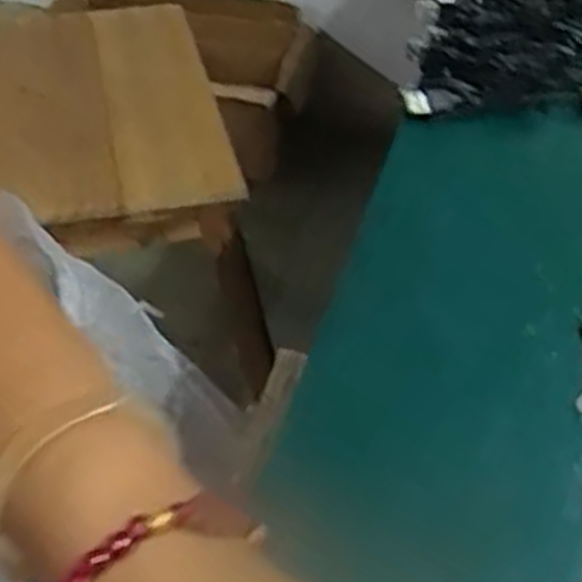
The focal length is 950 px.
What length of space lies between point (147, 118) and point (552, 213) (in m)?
0.521

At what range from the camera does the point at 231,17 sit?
1.600m

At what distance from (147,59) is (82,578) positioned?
0.815 m

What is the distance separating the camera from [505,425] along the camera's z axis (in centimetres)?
41.8

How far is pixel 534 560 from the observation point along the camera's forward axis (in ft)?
1.243

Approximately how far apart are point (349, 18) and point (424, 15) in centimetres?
123.9

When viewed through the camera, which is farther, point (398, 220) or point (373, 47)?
point (373, 47)

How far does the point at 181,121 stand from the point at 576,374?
0.579 m

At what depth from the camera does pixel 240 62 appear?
1.576 metres

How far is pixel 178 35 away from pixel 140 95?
105 mm

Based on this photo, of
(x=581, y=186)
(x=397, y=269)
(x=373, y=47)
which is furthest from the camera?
(x=373, y=47)

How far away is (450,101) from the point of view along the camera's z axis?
558mm

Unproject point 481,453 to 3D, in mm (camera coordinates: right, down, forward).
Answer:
(84, 70, 420)

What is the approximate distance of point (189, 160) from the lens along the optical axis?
2.877 feet

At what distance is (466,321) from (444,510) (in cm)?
9.0

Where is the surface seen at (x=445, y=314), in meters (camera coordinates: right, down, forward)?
(0.075, 0.011, 0.458)

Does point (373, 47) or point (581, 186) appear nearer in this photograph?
point (581, 186)

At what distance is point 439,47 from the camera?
56.9cm

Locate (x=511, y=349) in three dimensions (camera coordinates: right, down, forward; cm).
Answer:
(10.2, 2.6, 43.5)

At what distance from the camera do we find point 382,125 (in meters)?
1.518

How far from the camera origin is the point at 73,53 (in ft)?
3.255

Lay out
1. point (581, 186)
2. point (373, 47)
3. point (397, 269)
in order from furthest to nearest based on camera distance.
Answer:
point (373, 47), point (581, 186), point (397, 269)
